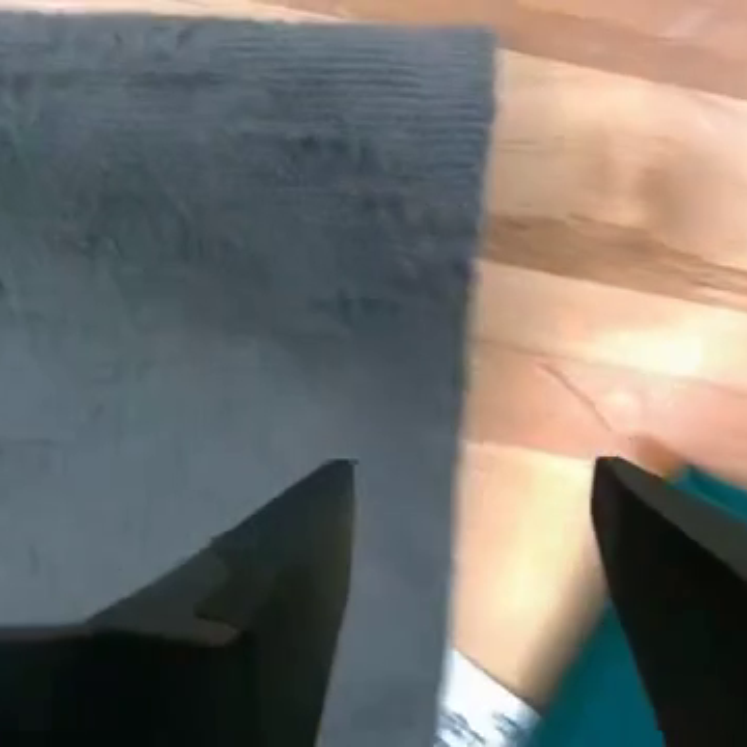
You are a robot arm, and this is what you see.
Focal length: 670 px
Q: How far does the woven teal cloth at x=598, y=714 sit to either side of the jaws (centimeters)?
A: Right 4.0 centimetres.
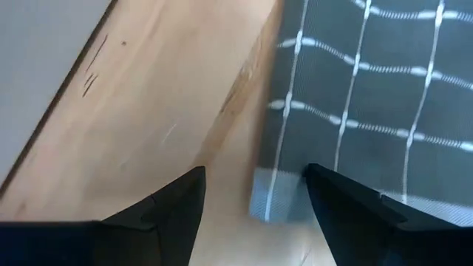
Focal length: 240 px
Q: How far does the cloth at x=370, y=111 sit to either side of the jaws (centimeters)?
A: Right 5.6 centimetres.
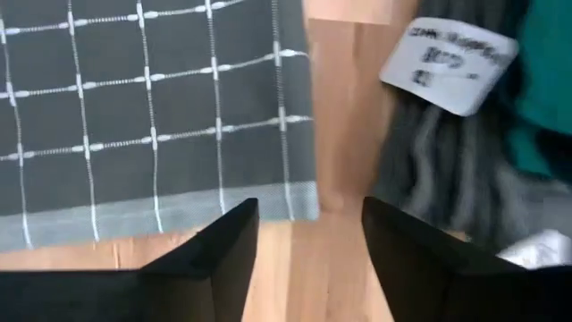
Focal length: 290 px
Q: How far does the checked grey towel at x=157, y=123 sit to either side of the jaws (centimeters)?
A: Left 7.7 centimetres.
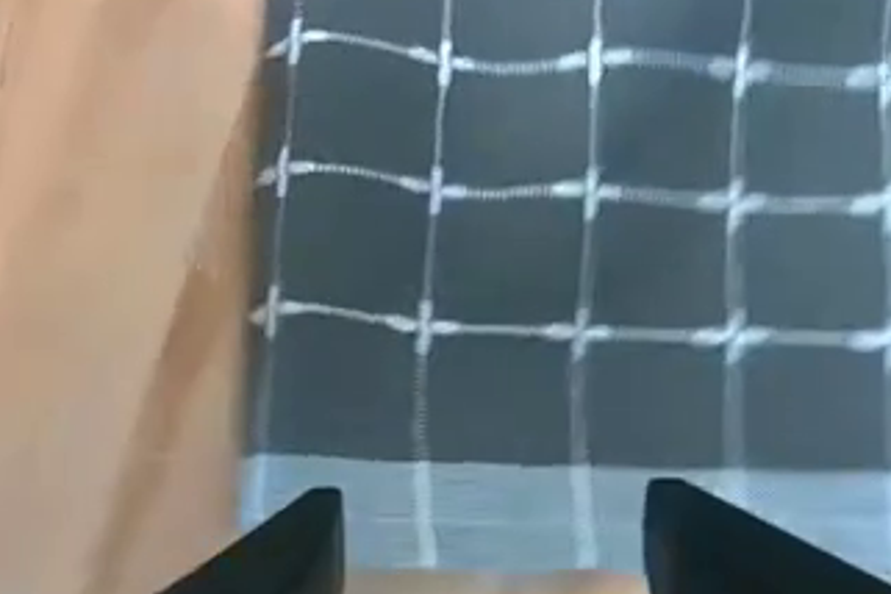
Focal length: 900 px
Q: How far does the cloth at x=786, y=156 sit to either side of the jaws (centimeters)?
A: Right 7.2 centimetres.
